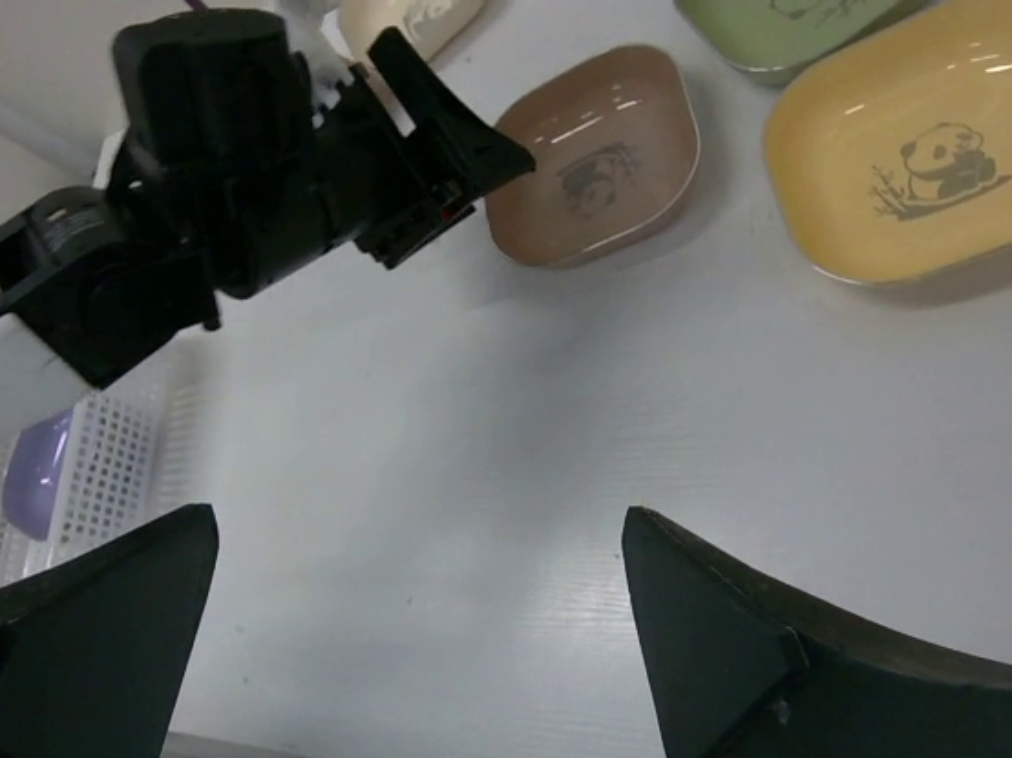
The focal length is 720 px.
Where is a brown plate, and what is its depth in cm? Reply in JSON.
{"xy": [607, 128], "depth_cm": 49.0}
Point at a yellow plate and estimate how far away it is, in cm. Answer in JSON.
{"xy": [888, 141], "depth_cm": 38.6}
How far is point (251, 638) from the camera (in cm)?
55.0
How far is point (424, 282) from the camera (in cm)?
54.8
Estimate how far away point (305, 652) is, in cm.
51.6
